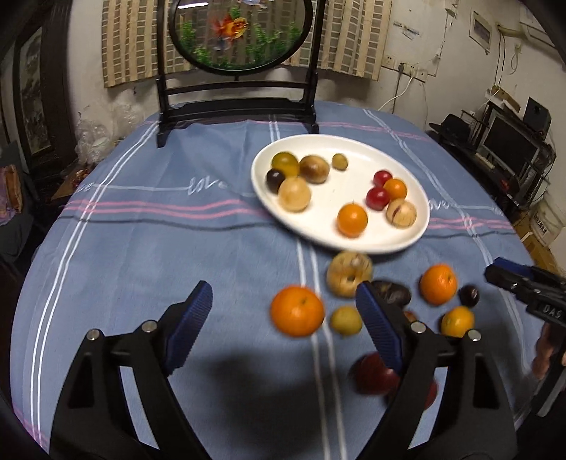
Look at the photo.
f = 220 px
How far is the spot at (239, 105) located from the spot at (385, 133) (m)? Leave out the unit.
0.369
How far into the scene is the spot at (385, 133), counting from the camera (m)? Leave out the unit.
0.481
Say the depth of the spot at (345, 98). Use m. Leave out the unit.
1.019
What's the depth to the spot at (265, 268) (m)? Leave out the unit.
0.214
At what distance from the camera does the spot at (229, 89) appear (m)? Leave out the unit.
0.942
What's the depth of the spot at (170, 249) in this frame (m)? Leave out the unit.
0.213
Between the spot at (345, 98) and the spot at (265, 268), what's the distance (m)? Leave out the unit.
1.148
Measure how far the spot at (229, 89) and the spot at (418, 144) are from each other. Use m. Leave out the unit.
0.926
